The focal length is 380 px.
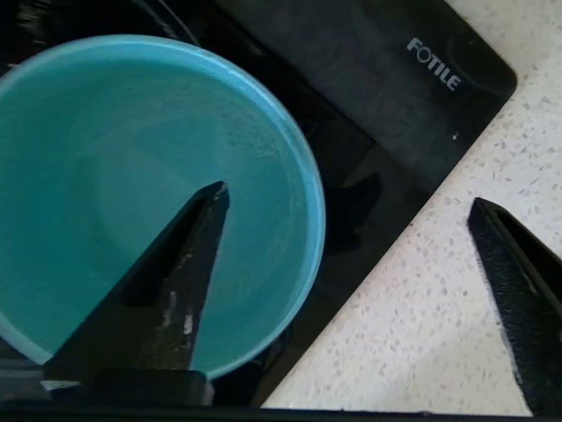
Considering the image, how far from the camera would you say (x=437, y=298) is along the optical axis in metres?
0.198

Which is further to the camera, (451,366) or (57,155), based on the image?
(451,366)

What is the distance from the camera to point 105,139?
165mm

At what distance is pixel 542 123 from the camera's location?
187 millimetres

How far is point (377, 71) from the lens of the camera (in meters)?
0.177

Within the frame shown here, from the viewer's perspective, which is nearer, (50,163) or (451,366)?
(50,163)

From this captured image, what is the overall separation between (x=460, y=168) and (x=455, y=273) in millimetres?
56

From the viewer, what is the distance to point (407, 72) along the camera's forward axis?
0.584 ft

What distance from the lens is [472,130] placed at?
183 millimetres

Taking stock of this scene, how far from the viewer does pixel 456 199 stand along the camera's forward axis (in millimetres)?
191

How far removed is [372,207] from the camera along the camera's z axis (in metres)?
0.187

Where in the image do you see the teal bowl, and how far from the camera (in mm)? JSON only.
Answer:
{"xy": [113, 198], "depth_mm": 171}

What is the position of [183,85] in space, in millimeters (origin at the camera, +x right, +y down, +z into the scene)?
(-39, -50, 157)

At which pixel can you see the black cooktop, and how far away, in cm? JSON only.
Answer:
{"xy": [382, 87], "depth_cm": 17.9}

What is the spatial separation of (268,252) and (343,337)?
0.070 m

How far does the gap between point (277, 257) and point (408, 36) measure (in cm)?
12.0

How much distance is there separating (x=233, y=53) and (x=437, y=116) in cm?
10.1

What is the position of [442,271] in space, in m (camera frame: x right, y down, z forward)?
(0.086, 0.032, 0.196)
